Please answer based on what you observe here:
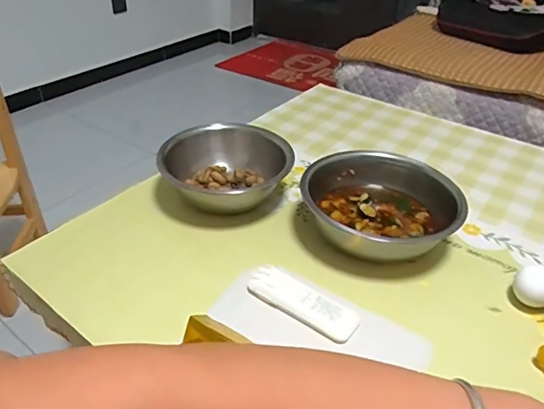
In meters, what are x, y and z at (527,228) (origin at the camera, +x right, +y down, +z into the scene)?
(0.351, 0.033, 0.656)

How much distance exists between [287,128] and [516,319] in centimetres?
48.9

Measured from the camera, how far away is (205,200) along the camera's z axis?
59.9cm

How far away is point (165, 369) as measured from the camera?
22.0cm

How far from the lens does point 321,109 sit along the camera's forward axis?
95.4 centimetres

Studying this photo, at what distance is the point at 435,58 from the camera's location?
1431 millimetres

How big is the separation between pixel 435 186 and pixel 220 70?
2.26m

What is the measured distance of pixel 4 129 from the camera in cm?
108.5

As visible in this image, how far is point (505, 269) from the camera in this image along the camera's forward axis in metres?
0.59

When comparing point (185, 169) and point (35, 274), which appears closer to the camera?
point (35, 274)

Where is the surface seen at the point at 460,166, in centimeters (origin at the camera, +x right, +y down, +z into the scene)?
(31.5, -6.4, 79.1)

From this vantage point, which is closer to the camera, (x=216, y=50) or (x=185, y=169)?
(x=185, y=169)

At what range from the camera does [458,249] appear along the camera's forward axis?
61.0 centimetres

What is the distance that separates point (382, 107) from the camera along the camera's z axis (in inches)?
38.66

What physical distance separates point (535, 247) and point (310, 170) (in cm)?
31.1

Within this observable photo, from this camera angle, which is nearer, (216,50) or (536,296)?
(536,296)

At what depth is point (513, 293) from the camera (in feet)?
1.81

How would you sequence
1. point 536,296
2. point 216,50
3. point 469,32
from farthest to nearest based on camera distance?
point 216,50 → point 469,32 → point 536,296

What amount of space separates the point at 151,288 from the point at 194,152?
22.4 centimetres

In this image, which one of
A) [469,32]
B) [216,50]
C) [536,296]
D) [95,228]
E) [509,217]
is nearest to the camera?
[536,296]

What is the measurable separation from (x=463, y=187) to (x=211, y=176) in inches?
15.55

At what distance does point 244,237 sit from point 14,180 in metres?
0.74

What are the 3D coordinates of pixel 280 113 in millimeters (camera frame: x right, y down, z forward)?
(17, -183, 926)
